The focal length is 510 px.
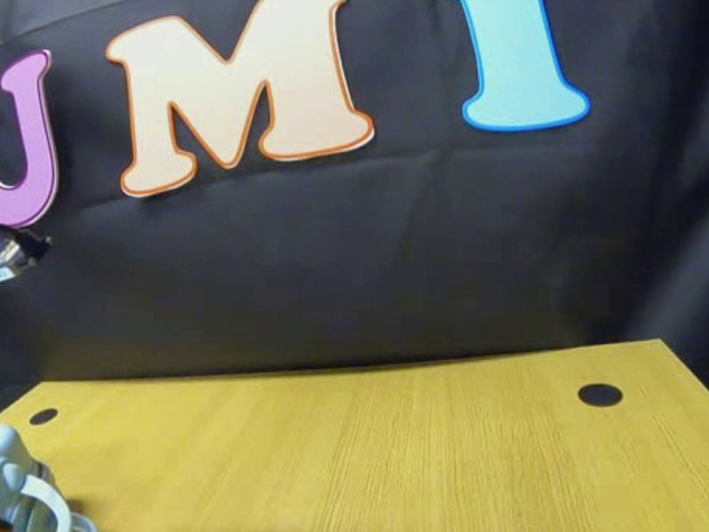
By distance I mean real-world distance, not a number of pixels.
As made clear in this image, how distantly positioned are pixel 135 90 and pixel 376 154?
0.382m

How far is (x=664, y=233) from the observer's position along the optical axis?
638 millimetres

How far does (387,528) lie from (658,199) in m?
0.613

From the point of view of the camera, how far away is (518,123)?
0.624 m

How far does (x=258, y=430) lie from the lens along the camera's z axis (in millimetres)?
590

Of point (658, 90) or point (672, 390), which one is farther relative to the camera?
point (658, 90)

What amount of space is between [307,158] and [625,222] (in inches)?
17.92

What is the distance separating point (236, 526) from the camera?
416mm

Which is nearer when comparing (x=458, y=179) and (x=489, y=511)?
(x=489, y=511)

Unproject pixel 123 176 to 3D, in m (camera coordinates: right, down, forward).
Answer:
(-0.344, -0.163, 0.680)

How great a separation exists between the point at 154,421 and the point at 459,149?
597 mm

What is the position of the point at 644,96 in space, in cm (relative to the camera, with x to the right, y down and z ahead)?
(40.3, -29.7, 59.4)

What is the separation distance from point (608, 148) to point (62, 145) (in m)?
0.811

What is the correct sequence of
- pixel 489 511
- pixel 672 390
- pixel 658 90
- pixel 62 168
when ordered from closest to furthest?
pixel 489 511 → pixel 672 390 → pixel 658 90 → pixel 62 168

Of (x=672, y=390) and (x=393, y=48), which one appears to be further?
(x=393, y=48)

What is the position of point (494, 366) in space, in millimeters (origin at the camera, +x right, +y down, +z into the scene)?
(198, 160, 672)

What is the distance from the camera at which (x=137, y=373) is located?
2.518 feet

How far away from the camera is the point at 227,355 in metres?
0.738

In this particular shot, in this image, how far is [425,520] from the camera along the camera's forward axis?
398 millimetres

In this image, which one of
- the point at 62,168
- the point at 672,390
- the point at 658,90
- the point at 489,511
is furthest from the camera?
the point at 62,168

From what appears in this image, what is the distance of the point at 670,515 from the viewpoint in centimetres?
32.2

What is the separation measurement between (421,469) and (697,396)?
37.0 centimetres

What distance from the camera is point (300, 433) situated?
1.882 ft
